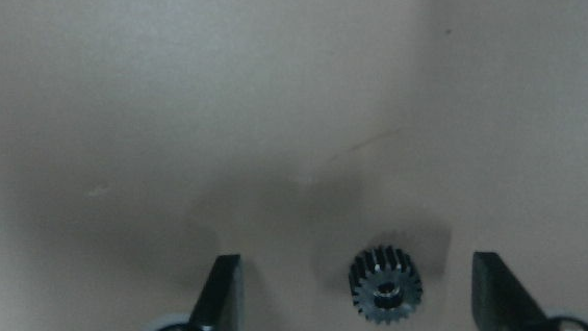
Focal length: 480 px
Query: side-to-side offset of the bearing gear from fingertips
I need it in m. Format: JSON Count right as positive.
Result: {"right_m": 0.009}
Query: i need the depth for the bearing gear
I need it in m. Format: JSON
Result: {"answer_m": 0.150}
